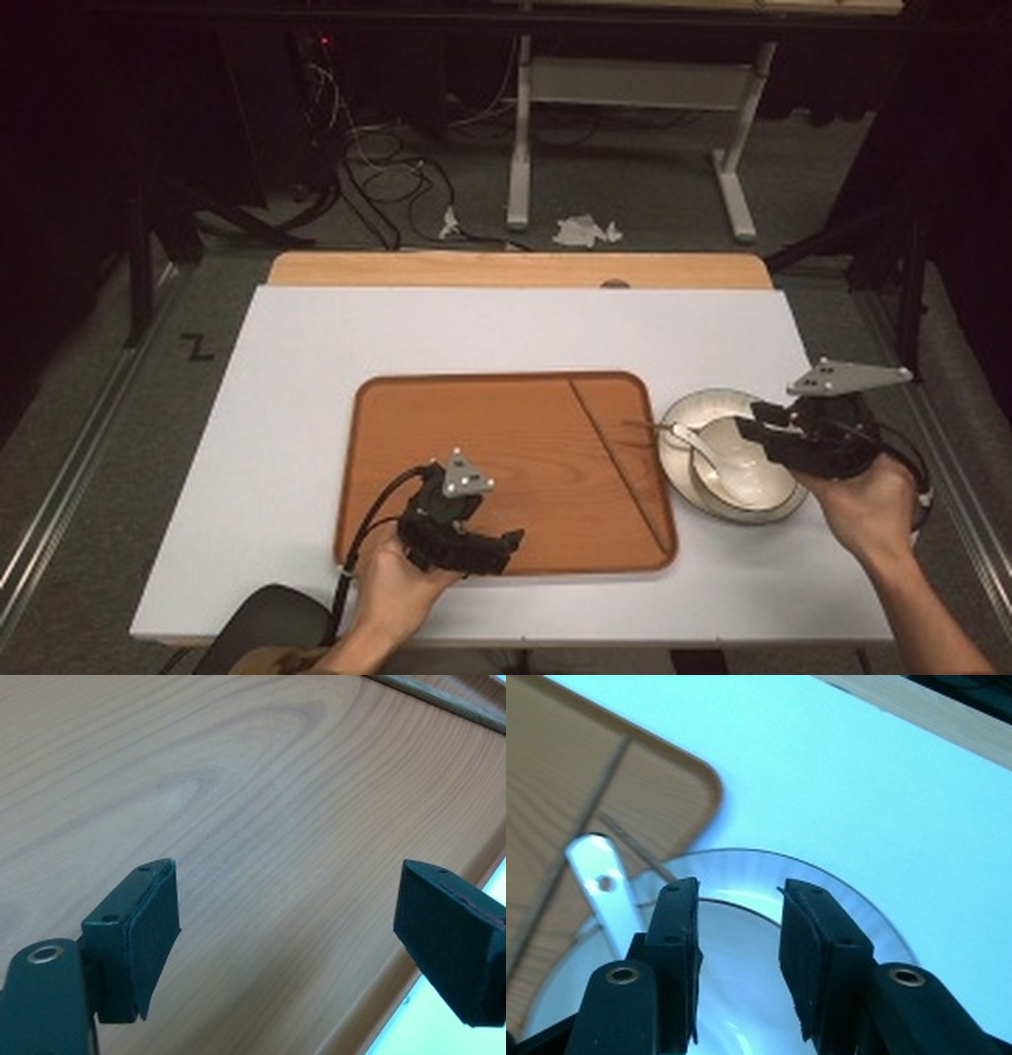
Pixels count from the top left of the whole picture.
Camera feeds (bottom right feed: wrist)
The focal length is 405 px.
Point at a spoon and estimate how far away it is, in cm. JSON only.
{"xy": [605, 898], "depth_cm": 15.0}
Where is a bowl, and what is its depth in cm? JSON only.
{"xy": [731, 1044], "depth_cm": 18.7}
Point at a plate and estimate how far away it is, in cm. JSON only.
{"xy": [870, 917], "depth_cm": 21.4}
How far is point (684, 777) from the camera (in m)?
0.287
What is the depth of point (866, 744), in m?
0.321
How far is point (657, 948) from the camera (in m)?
0.075
